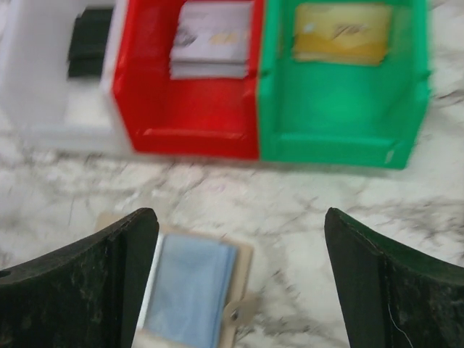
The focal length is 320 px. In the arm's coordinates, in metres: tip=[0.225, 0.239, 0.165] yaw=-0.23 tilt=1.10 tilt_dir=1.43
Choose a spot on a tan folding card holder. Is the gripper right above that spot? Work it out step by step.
Tan folding card holder: pixel (241, 301)
Where the gripper would land: (275, 230)
Error right in the picture ≈ -0.033 m
Error up in the picture ≈ -0.062 m
Picture right, in the arm's axes = (cos(yaw), sin(yaw)) = (cos(-0.23), sin(-0.23)) = (0.974, -0.228)
Picture up, in the arm's axes = (-sin(yaw), cos(yaw)) = (0.228, 0.974)
Move = error right · picture right + error up · picture up = -0.033 · (0.974, -0.228) + (-0.062) · (0.228, 0.974) = (-0.046, -0.053) m
Target = tip + move = (0.225, 0.239) + (-0.046, -0.053) = (0.179, 0.186) m
Distance to move = √((-0.046)² + (-0.053)²) = 0.070 m
Lined up (within 0.02 m)? 0.070 ≥ 0.02, so no
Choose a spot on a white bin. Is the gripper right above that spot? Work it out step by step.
White bin: pixel (61, 112)
Where the gripper would land: (275, 230)
Error right in the picture ≈ -0.232 m
Error up in the picture ≈ 0.133 m
Picture right, in the arm's axes = (cos(yaw), sin(yaw)) = (cos(-0.23), sin(-0.23)) = (0.974, -0.228)
Picture up, in the arm's axes = (-sin(yaw), cos(yaw)) = (0.228, 0.974)
Move = error right · picture right + error up · picture up = -0.232 · (0.974, -0.228) + 0.133 · (0.228, 0.974) = (-0.196, 0.182) m
Target = tip + move = (0.225, 0.239) + (-0.196, 0.182) = (0.029, 0.421) m
Distance to move = √((-0.196)² + 0.182²) = 0.267 m
Lined up (within 0.02 m)? 0.267 ≥ 0.02, so no
